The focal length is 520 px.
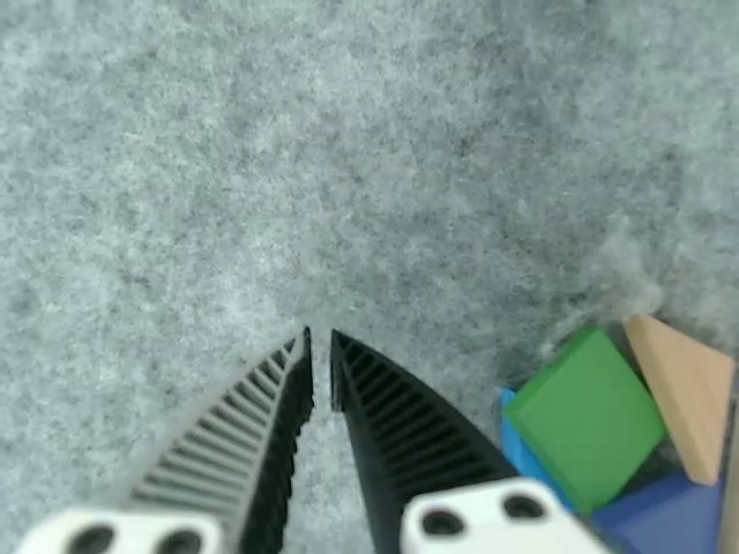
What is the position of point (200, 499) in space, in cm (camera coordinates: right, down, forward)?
(-2.3, 3.3, 7.8)

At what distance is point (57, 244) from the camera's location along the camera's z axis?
0.434ft

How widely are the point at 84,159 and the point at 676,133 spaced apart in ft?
0.494

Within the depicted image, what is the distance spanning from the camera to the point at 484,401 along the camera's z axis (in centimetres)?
14.1

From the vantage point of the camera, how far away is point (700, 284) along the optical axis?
14.1 centimetres

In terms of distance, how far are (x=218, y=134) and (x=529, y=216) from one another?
82mm

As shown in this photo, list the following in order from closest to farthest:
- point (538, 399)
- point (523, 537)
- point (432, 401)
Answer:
point (523, 537) < point (432, 401) < point (538, 399)

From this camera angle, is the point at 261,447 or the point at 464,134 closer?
the point at 261,447

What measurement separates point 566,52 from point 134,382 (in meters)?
0.140

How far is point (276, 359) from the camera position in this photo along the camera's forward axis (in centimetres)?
11.2

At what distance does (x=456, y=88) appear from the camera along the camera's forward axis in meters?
0.135

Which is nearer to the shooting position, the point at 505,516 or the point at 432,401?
the point at 505,516

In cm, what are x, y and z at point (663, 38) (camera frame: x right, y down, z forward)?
(7.8, -6.0, 13.5)

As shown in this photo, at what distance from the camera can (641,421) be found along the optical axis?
0.133m

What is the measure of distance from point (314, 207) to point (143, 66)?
54 millimetres

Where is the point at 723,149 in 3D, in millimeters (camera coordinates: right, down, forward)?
(96, -32, 138)

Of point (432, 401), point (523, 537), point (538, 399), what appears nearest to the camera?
point (523, 537)

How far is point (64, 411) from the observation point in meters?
0.138

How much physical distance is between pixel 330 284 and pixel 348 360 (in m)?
0.027

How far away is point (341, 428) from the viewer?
0.141 metres

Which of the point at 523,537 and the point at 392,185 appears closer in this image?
the point at 523,537

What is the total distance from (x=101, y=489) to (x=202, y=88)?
4.27 inches

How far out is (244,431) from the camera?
9.1 cm
